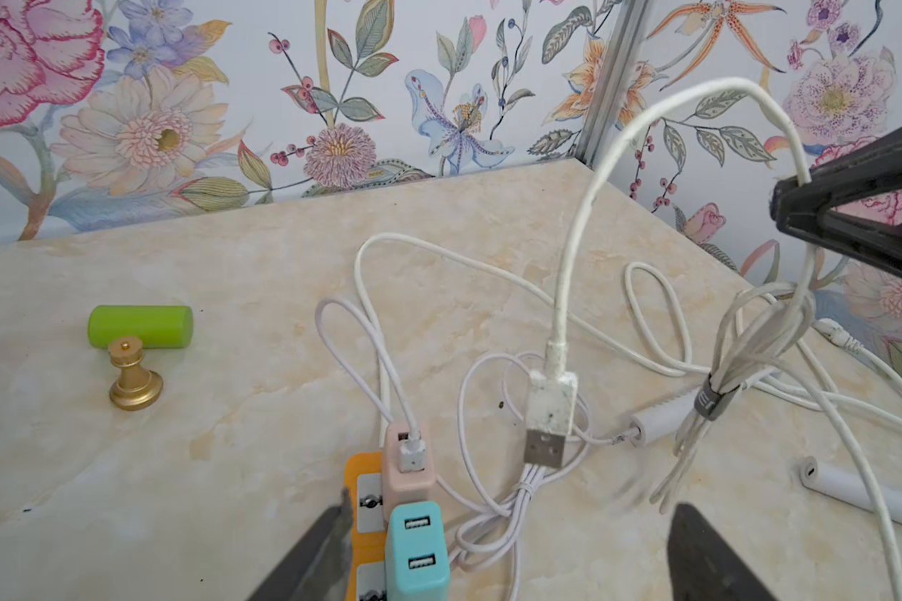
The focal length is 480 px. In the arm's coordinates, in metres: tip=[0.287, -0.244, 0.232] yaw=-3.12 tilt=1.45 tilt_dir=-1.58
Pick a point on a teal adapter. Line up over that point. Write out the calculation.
Teal adapter: at (417, 547)
Where the gripper would land: below the image
Offset right in the image ≈ -0.012 m
Offset up in the image ≈ 0.066 m
Image right, in the arm's axes = (cos(yaw), sin(yaw)) = (cos(-3.12), sin(-3.12)) = (-1.000, -0.022)
Image up, in the arm's axes = (-sin(yaw), cos(yaw)) = (0.022, -1.000)
Move = offset right × image right + offset up × image up = -0.012 × (-1.000, -0.022) + 0.066 × (0.022, -1.000) = (0.013, -0.066) m
Target = tip + move = (0.287, -0.244) + (0.013, -0.066) = (0.300, -0.310) m
Distance to move = √(0.013² + (-0.066)²) = 0.067 m
Already lined up (within 0.02 m)? 0.067 ≥ 0.02, so no
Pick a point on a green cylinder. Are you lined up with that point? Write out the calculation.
Green cylinder: at (160, 325)
Where the gripper would land: below the image
Offset right in the image ≈ -0.216 m
Offset up in the image ≈ 0.217 m
Image right, in the arm's axes = (cos(yaw), sin(yaw)) = (cos(-3.12), sin(-3.12)) = (-1.000, -0.022)
Image up, in the arm's axes = (-sin(yaw), cos(yaw)) = (0.022, -1.000)
Move = offset right × image right + offset up × image up = -0.216 × (-1.000, -0.022) + 0.217 × (0.022, -1.000) = (0.221, -0.212) m
Target = tip + move = (0.287, -0.244) + (0.221, -0.212) = (0.508, -0.456) m
Distance to move = √(0.221² + (-0.212)²) = 0.306 m
Lined up (within 0.02 m)? 0.306 ≥ 0.02, so no
